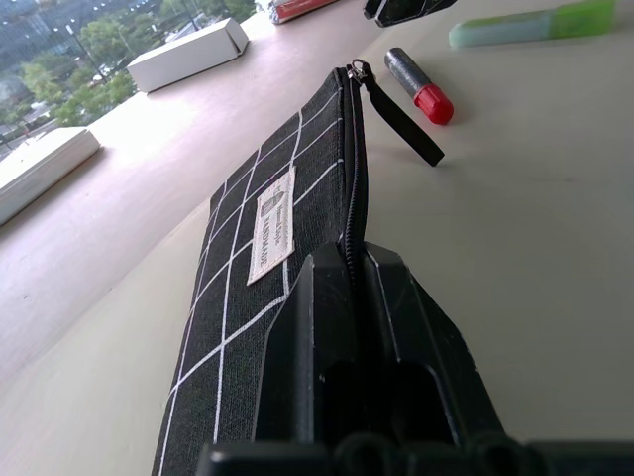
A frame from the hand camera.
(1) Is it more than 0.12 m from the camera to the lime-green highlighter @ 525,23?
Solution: yes
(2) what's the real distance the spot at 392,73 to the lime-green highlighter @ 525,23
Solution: The distance is about 0.091 m.
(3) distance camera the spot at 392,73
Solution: About 0.286 m.
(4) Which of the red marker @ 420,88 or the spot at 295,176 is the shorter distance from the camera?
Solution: Going with the spot at 295,176.
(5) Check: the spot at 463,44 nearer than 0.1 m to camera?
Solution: no
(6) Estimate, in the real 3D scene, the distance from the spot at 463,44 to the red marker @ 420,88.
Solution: ~0.090 m
